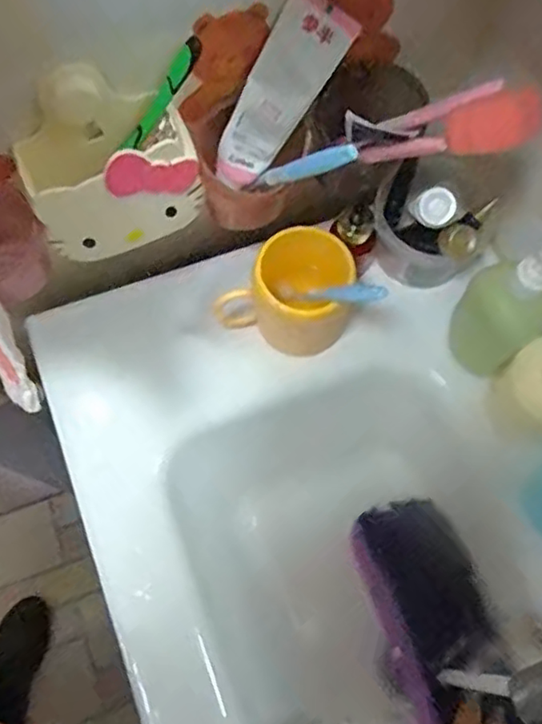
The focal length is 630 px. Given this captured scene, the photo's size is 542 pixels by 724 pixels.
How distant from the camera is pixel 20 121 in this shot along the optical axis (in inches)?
18.02

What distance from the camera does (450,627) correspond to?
0.558 meters

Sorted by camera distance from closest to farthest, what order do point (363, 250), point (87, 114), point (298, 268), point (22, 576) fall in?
point (87, 114) < point (298, 268) < point (363, 250) < point (22, 576)

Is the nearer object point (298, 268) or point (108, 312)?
point (298, 268)

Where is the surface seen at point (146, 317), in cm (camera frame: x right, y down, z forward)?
(-12.1, -4.3, 61.6)

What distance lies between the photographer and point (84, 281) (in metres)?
0.598

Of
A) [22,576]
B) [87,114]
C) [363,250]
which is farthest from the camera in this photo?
[22,576]

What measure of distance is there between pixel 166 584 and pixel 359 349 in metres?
0.290

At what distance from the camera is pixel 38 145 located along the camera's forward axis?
1.569 ft

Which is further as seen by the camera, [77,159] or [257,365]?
[257,365]

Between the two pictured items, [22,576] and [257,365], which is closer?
[257,365]

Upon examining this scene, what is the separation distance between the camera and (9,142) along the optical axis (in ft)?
1.535

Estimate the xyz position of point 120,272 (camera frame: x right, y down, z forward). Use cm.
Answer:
(-14.6, -8.6, 61.7)

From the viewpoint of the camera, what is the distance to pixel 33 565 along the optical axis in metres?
1.328

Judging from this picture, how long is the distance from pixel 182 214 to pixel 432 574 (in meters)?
0.392

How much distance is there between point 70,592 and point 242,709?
34.18 inches

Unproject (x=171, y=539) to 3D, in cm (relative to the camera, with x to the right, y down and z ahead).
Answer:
(-9.3, 16.6, 58.0)

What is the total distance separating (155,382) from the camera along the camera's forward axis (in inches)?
23.76

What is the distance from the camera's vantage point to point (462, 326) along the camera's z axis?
580 millimetres

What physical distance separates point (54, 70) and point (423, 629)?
53.9cm

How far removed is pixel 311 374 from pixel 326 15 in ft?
0.998

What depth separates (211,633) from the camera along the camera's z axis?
0.562 m

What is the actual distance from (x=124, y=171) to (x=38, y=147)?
75mm
